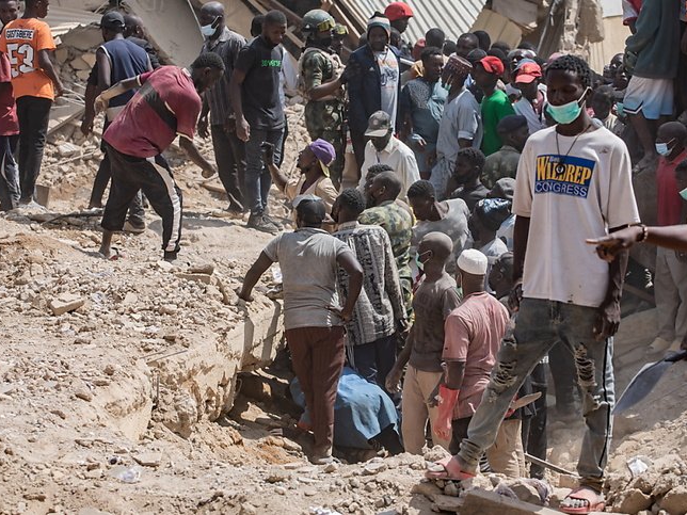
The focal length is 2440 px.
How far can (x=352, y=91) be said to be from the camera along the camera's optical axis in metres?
22.5

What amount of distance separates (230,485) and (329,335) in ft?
14.1

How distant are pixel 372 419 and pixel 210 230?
17.7 feet

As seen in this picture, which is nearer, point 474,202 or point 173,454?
point 173,454

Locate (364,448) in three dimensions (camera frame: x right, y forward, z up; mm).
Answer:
(147, 17187, -1347)

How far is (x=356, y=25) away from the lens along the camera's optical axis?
32.1 m

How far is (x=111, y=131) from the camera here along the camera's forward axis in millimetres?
18809

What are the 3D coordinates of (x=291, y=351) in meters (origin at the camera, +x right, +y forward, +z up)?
(-0.35, 16.35, -0.63)

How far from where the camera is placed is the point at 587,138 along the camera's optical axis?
9.99 metres

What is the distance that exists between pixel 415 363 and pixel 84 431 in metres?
2.71

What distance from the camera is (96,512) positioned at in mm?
11547

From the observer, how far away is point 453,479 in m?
10.9

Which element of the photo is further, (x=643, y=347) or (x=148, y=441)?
(x=643, y=347)

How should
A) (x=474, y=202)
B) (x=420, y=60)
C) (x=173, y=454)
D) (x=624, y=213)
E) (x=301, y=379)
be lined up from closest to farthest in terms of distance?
(x=624, y=213) → (x=173, y=454) → (x=301, y=379) → (x=474, y=202) → (x=420, y=60)

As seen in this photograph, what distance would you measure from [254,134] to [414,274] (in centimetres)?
389

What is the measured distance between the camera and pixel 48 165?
89.8 feet

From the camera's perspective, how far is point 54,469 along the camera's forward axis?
478 inches

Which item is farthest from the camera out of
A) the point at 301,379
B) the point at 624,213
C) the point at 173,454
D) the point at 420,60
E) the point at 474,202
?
the point at 420,60

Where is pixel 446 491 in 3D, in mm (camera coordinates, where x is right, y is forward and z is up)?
(464, 10966, -1052)

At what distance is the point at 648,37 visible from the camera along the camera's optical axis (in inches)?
806

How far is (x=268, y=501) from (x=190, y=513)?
42 centimetres

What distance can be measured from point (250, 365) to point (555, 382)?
231cm

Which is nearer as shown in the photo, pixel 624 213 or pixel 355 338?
pixel 624 213
